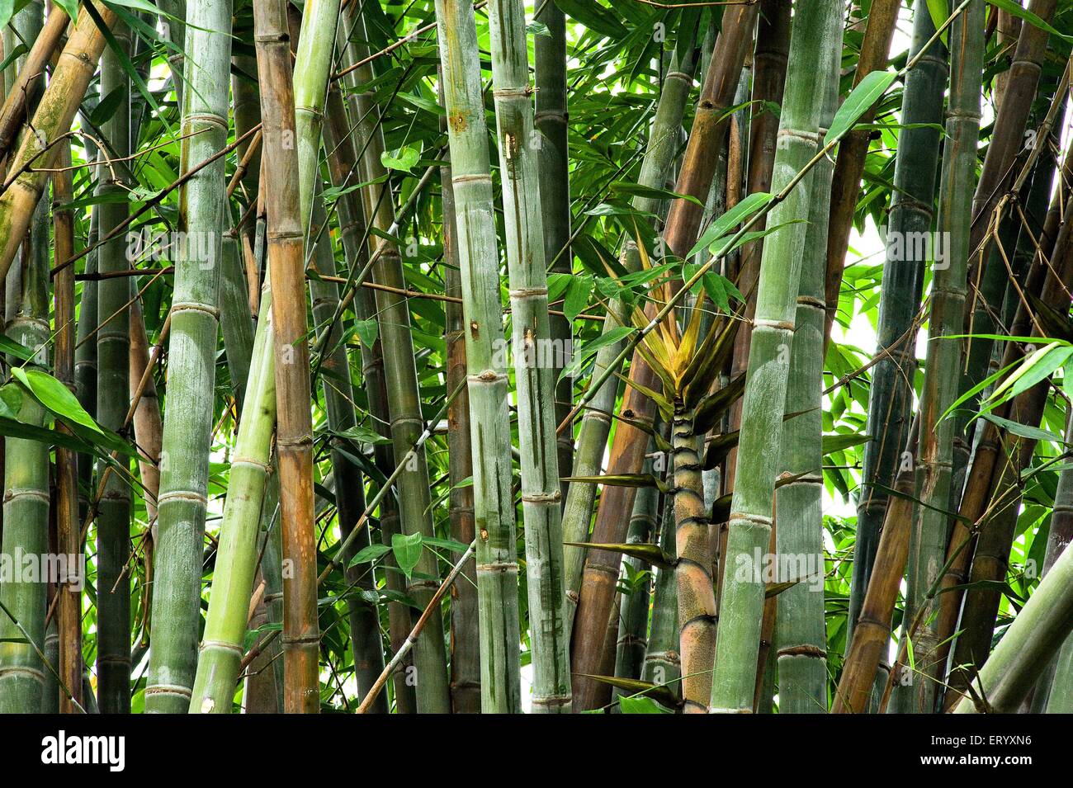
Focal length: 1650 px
Compare the bamboo stalk at pixel column 111, row 405 with the bamboo leaf at pixel column 640, row 688: which one is closer to the camera? Answer: The bamboo leaf
distance from camera to the tall bamboo cane at pixel column 642, row 375? Answer: 356 cm
Can you tell how far the spot at column 665, row 11 is from the camera? Answer: 380 cm
